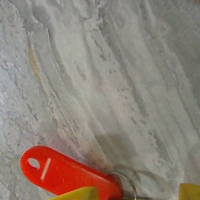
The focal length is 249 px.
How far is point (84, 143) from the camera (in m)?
0.111
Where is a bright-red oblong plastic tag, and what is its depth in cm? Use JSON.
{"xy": [68, 175], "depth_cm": 11.0}
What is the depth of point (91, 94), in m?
0.103
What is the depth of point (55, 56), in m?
0.105
